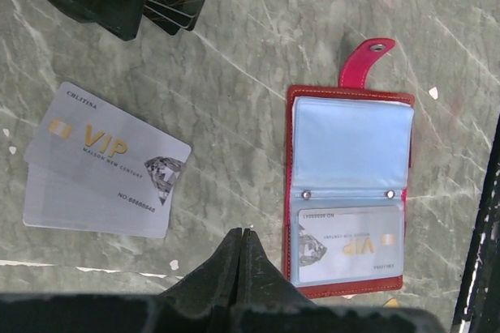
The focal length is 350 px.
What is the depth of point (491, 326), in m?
0.33
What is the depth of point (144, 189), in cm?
22.8
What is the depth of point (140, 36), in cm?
22.1
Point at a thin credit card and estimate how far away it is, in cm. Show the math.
Position in the image: (349, 236)
Endpoints: (347, 208), (350, 279)
Span in the image = √((350 − 347)² + (279 − 208)²) = 71 px
Actual span ≈ 5.6 cm
Depth = focal length × actual span ÷ span in the image = 350 × 5.6 ÷ 71 = 27.6 cm
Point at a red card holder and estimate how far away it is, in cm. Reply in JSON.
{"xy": [351, 91], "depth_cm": 26.0}
